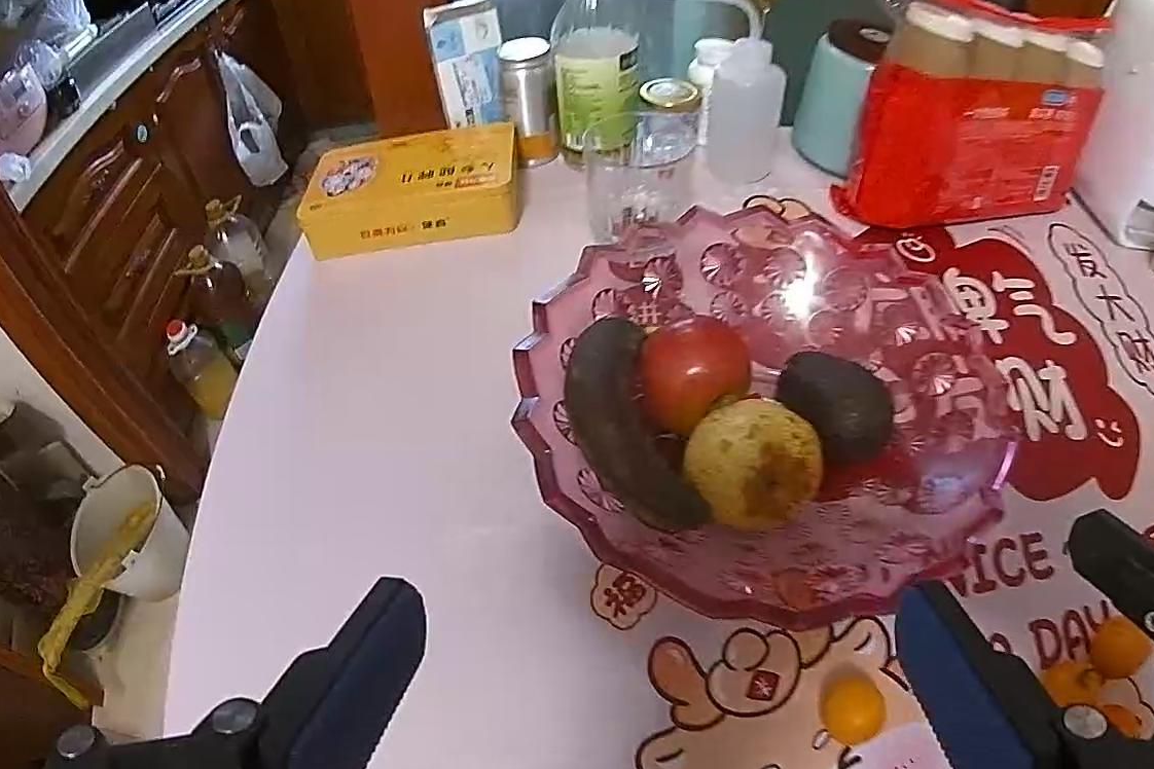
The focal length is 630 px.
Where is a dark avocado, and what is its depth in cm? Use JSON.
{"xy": [830, 393], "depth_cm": 33.7}
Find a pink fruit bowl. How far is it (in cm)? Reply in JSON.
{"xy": [899, 518], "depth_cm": 31.4}
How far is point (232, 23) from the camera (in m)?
1.19
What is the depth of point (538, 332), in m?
0.34
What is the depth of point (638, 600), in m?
0.32
